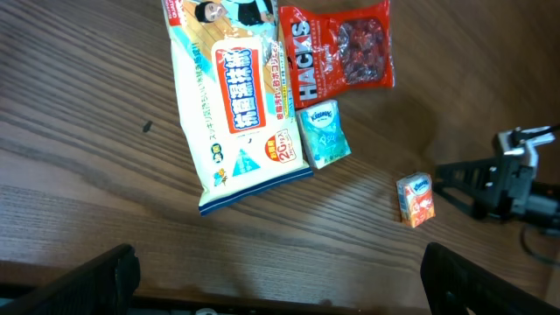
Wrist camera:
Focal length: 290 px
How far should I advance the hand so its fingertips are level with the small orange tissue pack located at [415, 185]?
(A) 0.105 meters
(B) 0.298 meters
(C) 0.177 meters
(B)
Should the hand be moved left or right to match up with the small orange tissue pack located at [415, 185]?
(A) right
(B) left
(A)
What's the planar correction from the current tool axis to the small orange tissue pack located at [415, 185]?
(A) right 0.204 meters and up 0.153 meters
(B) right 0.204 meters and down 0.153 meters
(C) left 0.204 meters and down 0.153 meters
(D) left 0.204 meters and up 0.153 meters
(B)
